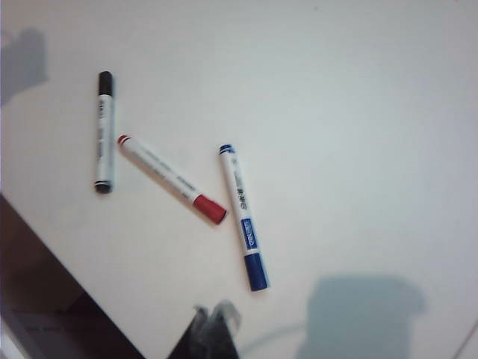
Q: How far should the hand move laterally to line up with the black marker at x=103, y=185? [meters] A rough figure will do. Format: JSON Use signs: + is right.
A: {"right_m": -0.14}
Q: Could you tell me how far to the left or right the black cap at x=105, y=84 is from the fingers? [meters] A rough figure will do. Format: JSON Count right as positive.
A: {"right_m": -0.16}
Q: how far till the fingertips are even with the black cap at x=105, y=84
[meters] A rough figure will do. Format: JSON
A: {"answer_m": 0.32}
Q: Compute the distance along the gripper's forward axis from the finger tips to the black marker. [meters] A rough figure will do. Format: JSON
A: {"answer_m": 0.23}
